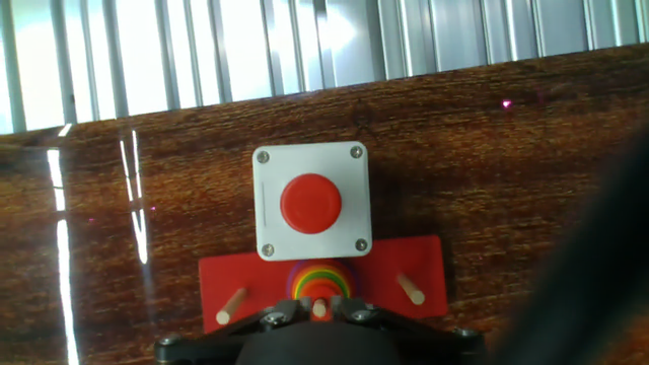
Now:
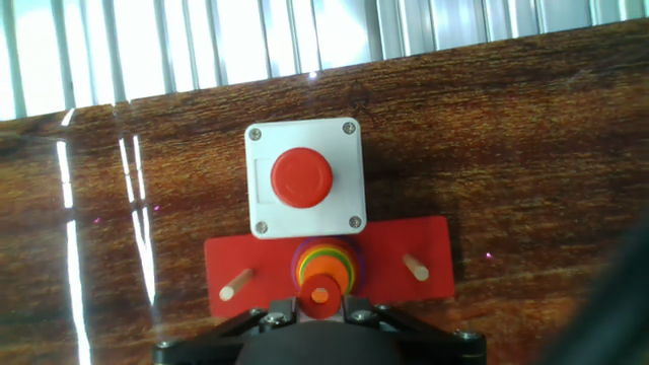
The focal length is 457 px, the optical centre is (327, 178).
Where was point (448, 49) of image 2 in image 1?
[450, 70]
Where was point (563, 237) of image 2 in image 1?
[559, 256]
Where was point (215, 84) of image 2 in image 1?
[218, 97]
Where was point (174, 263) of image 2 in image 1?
[175, 279]
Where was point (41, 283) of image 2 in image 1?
[38, 299]
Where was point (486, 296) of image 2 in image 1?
[484, 313]
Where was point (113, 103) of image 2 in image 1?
[114, 119]
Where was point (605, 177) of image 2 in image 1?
[600, 198]
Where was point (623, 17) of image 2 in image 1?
[619, 43]
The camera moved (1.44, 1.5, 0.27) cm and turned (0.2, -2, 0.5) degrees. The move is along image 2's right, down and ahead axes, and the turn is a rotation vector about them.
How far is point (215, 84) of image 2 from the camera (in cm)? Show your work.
Same point in image 1: (218, 97)
Lens distortion: small
Corrected for the turn = (218, 97) rotated by (-0.2, 2, -0.5) degrees = (234, 100)
Disparity in x = 234 − 215 = 19 px
Pixels from centre = 234 − 327 = -93 px
Depth = (focal length × move right − pixels from centre × move ahead) ÷ disparity = (457 × 1.44 − (-93) × 0.27) ÷ 19 = (658.08 − (-25.11)) ÷ 19 = 683.19 ÷ 19 = 36.0 cm
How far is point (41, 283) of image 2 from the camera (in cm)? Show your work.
Same point in image 1: (38, 299)
Lens distortion: small
Corrected for the turn = (38, 299) rotated by (-0.2, 2, -0.5) degrees = (61, 301)
Disparity in x = 61 − 41 = 20 px
Pixels from centre = 61 − 327 = -266 px
Depth = (focal length × move right − pixels from centre × move ahead) ÷ disparity = (457 × 1.44 − (-266) × 0.27) ÷ 20 = (658.08 − (-71.82)) ÷ 20 = 729.9 ÷ 20 = 36.5 cm
